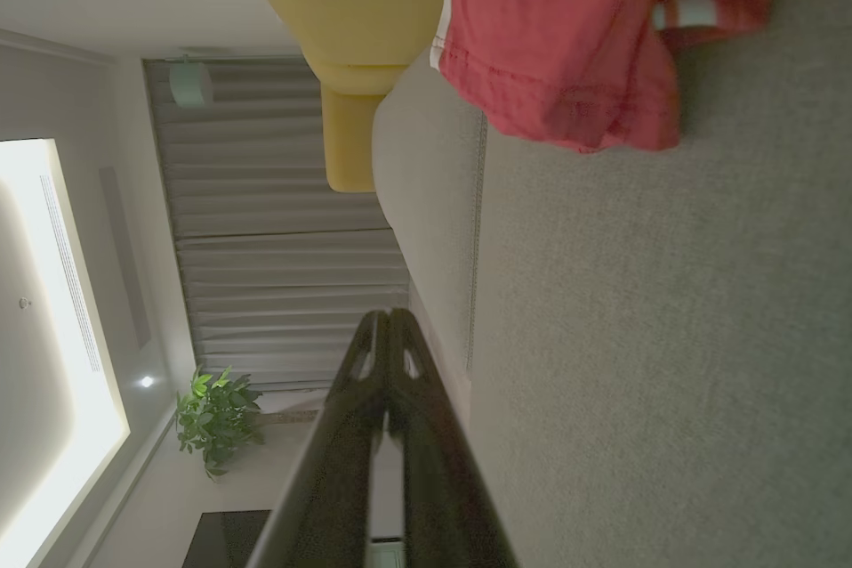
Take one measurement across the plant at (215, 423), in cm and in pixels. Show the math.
Real size ≈ 60.2 cm
Edge pixels: (178, 425), (254, 421)
Apparent size = √((254 − 178)² + (425 − 421)²) = 76 px
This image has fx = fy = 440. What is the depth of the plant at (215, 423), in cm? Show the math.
Depth = focal length × real size / apparent size = 440 × 60.2 / 76 = 348.5 cm
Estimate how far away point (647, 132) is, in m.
0.14
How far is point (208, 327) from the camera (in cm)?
407.7
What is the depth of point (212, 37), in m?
2.60
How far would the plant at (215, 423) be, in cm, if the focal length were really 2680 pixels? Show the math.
Depth = focal length × real size / apparent size = 2680 × 60.2 / 76 = 2122.8 cm
